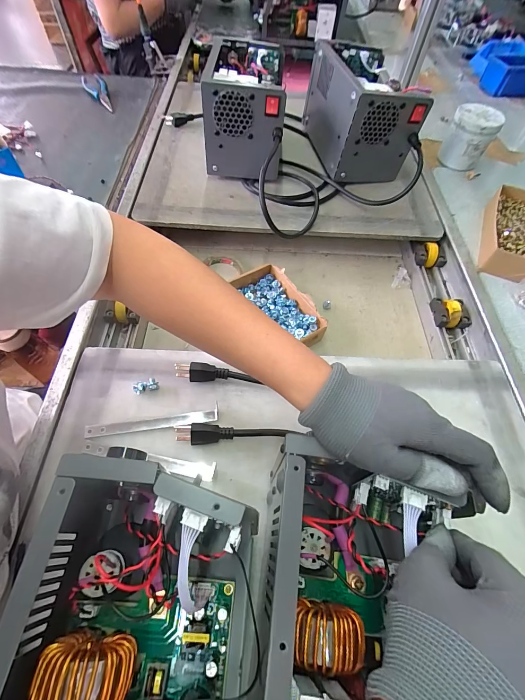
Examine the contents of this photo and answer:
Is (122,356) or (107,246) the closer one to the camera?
(107,246)

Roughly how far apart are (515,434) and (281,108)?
2.047 feet

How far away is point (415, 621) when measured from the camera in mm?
169

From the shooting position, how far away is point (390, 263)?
0.677 meters

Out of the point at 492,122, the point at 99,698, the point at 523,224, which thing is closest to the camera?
the point at 99,698

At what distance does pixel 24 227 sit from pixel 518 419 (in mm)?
577

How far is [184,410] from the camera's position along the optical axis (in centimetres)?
41.2

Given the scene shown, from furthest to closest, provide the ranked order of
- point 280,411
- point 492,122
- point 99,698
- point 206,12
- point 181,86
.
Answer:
point 206,12 → point 181,86 → point 492,122 → point 280,411 → point 99,698

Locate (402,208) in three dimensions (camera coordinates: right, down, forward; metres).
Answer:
(0.284, -0.288, 0.648)

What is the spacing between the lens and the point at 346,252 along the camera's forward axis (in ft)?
2.251

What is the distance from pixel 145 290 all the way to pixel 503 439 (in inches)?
18.55

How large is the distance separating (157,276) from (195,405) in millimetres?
199

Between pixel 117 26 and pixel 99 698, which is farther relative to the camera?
pixel 117 26

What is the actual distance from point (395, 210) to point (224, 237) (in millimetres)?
354

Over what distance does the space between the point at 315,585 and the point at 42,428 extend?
0.349 metres

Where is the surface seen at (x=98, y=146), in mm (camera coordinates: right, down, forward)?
(-368, -456, 717)

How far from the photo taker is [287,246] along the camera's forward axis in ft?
2.245

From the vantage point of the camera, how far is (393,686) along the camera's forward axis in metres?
0.156

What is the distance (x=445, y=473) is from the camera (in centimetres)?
22.0

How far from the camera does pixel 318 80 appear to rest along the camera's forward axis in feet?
2.261

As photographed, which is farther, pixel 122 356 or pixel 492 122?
pixel 492 122

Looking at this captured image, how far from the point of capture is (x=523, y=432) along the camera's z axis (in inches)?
16.52

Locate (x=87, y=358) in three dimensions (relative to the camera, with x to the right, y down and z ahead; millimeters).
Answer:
(-242, 12, 440)
